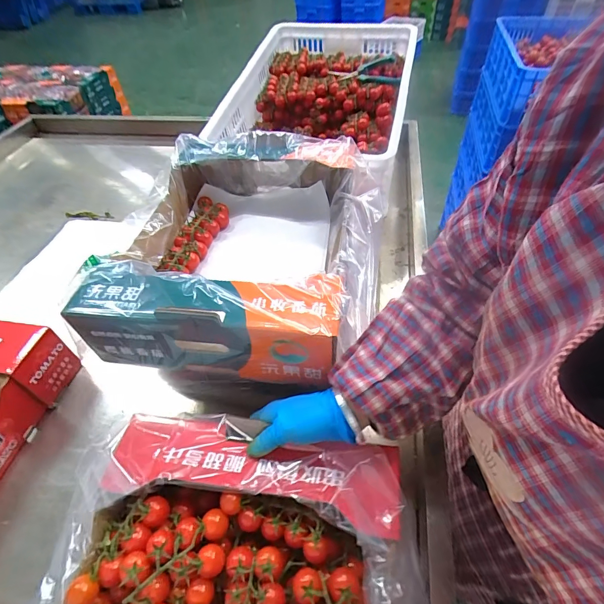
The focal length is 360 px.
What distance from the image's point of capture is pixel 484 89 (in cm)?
136.2

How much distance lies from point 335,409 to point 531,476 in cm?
16.9

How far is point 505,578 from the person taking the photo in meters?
0.431

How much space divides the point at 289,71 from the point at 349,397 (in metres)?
0.944

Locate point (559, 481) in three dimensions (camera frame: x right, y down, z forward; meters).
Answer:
(0.128, 0.089, 0.179)

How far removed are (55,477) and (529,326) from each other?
559 mm

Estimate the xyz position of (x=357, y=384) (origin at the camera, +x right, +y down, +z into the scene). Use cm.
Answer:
(5.1, 7.5, 33.0)

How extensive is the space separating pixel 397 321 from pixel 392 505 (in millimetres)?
167

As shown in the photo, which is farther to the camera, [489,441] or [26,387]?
[26,387]

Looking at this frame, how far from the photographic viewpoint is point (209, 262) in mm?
555

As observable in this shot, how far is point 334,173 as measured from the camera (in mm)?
554

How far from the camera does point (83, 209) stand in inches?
33.81

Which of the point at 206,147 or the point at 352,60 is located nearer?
the point at 206,147

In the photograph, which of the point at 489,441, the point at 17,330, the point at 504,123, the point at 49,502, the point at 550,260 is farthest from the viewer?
the point at 504,123

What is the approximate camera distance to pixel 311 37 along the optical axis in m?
1.013

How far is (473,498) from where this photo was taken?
47.1cm

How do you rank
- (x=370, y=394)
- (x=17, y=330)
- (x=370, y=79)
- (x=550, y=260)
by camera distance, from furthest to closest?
1. (x=370, y=79)
2. (x=17, y=330)
3. (x=370, y=394)
4. (x=550, y=260)

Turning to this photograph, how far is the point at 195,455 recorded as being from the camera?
1.216ft

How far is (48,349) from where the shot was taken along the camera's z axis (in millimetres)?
518

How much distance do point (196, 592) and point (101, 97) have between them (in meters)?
2.623

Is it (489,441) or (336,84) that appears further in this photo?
(336,84)

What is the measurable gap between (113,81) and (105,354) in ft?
8.134

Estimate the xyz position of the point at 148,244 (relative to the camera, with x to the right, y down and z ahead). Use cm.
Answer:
(-21.3, -8.0, 50.0)
